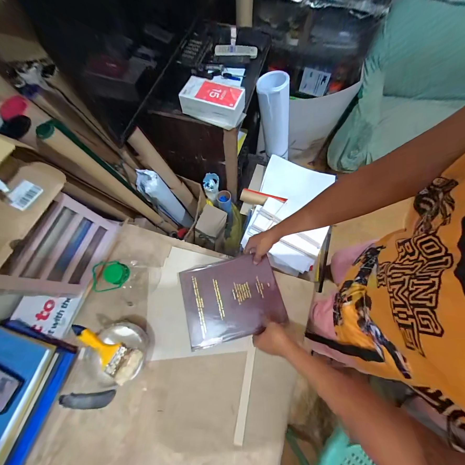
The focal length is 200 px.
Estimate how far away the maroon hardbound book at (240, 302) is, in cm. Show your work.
Endpoints: (185, 313), (279, 288)
Physical size ≈ 28.7 cm
Size in pixels = √((279 - 185)² + (313 - 288)²) = 97 px
Distance from the camera = focal length × physical size / size in pixels = 200 × 28.7 / 97 = 59.2 cm
